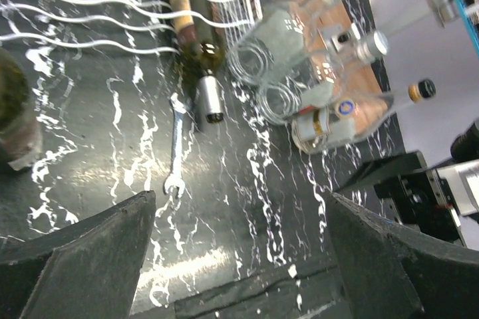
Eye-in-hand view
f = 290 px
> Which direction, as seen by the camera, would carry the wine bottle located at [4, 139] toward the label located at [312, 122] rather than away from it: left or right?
right
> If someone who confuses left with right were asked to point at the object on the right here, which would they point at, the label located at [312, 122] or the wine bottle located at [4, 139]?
the wine bottle
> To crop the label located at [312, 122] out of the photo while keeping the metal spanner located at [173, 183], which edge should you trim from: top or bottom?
top
